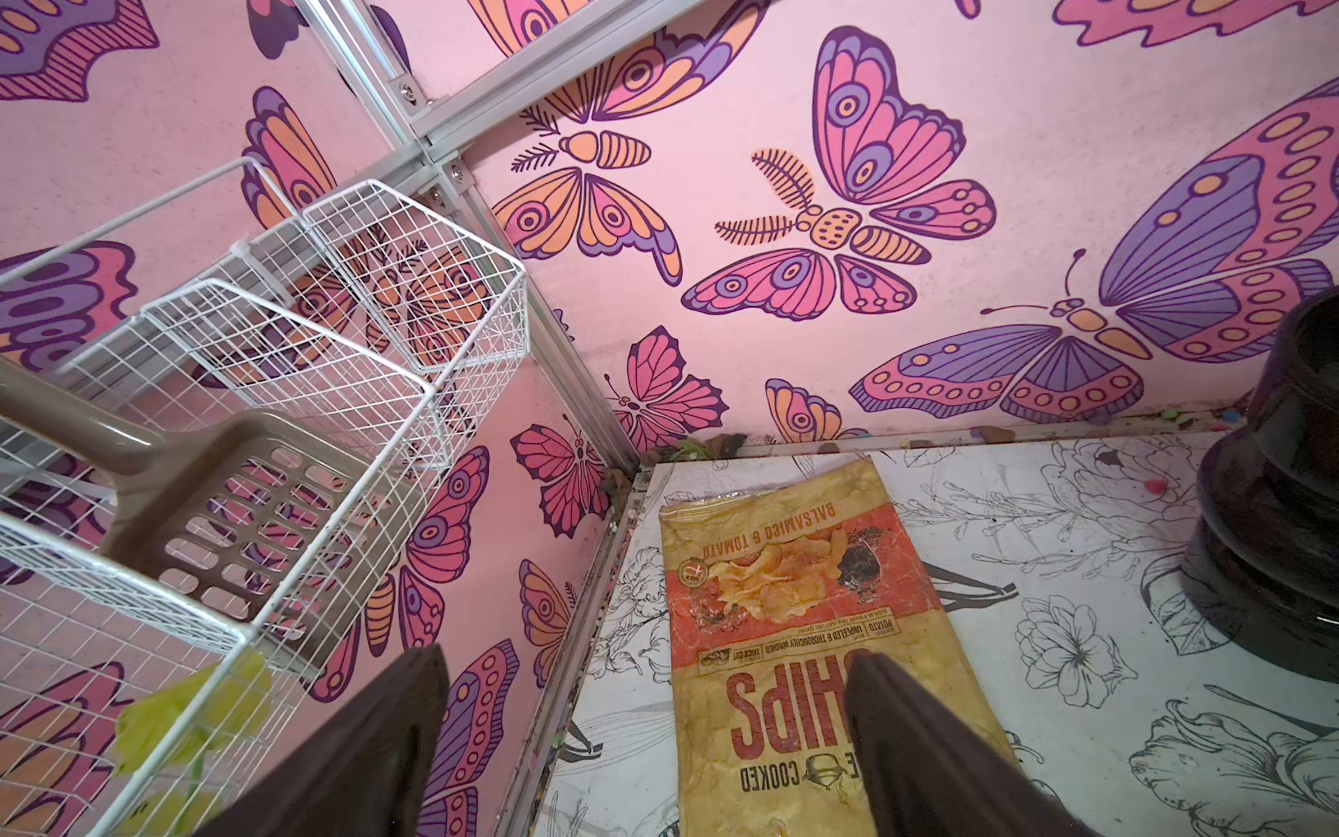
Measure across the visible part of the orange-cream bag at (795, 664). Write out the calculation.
Physical span ≈ 20.8 cm
Edge pixels: (673, 695), (950, 626)
Span in pixels = √((950 − 673)² + (695 − 626)²) = 285 px
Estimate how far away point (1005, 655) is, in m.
0.31
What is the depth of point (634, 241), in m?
0.45
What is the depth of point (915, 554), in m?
0.36
